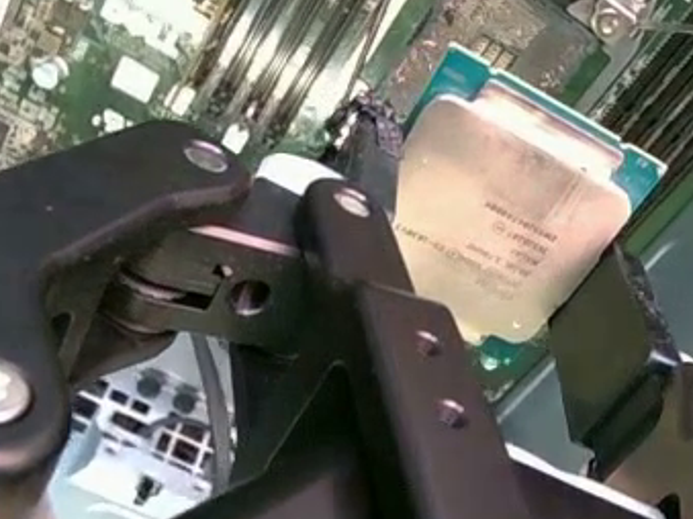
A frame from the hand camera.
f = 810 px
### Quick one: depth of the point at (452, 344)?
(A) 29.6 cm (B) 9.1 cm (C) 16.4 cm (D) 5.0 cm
B

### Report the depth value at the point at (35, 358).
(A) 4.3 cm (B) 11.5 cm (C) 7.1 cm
C

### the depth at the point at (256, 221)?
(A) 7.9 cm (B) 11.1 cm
B

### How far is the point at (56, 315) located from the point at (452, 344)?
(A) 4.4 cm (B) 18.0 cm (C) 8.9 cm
A

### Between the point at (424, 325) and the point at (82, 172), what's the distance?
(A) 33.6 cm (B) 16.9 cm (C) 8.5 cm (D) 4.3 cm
D

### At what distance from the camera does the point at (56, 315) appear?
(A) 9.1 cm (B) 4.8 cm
A

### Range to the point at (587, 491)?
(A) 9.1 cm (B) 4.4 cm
A

